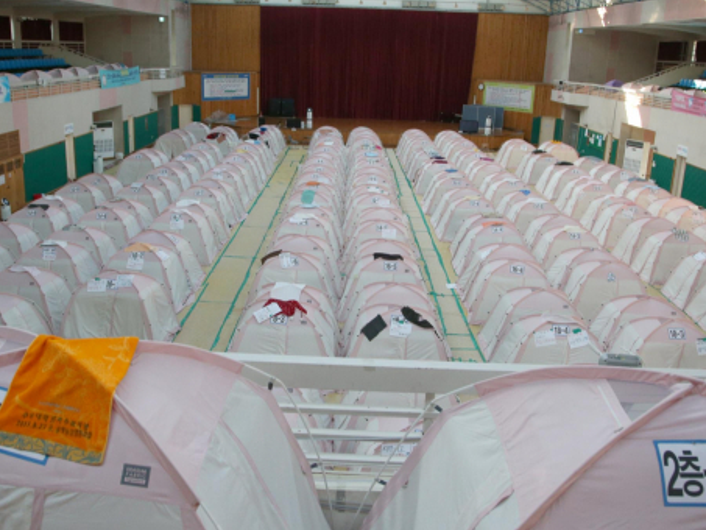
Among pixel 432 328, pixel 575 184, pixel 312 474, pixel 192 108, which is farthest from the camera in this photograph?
pixel 192 108

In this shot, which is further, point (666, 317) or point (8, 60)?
point (8, 60)

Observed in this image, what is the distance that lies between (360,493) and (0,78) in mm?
17564

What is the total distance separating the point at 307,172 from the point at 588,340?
1307 centimetres

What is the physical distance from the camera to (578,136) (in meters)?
32.7

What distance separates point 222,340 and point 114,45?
88.0 ft

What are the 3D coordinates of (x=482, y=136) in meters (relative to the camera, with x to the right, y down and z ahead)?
(6.48, -6.47, 33.99)

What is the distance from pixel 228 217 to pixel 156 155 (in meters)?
6.86

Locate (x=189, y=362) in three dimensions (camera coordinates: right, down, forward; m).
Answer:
(-0.85, 0.50, 3.47)

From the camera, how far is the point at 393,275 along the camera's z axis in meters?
11.8

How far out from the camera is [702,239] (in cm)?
1534

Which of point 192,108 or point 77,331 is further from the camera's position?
point 192,108

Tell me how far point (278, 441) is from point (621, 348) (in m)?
8.14

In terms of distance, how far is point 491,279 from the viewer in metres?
12.6

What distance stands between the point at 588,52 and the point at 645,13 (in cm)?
783

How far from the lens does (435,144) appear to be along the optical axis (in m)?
30.3

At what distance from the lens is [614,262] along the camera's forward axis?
12.9m

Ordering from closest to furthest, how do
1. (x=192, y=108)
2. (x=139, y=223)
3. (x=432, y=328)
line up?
1. (x=432, y=328)
2. (x=139, y=223)
3. (x=192, y=108)

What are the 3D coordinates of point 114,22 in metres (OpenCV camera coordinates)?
(-12.01, -12.21, 33.09)

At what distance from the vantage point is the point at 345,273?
44.8 feet

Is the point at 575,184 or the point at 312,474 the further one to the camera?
the point at 575,184

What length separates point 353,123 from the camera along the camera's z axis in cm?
3698

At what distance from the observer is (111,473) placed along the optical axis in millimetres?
2960
